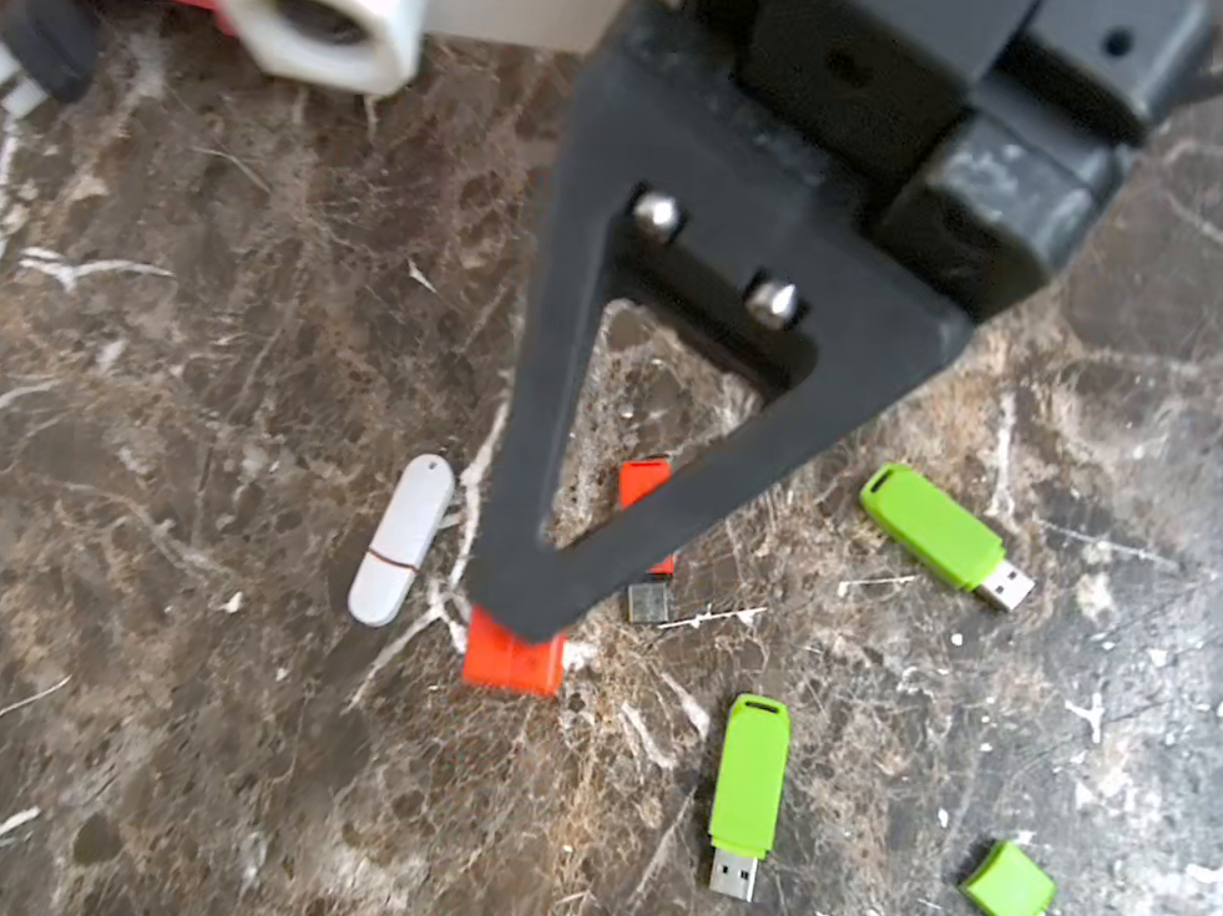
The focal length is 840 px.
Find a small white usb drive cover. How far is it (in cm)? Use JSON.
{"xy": [422, 497], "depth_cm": 29.1}
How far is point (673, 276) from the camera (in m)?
0.133
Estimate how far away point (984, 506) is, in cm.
27.2
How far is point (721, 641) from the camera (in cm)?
27.2
